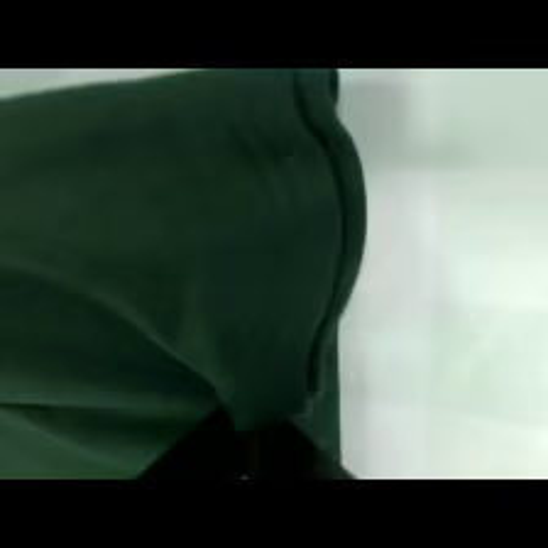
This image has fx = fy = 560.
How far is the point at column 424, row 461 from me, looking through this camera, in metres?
0.214
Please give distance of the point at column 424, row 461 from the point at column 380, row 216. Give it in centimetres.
9.9
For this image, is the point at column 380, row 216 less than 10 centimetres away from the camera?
nope
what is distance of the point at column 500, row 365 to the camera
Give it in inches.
7.2
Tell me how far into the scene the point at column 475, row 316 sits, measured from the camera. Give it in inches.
7.1
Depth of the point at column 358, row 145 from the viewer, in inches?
6.6
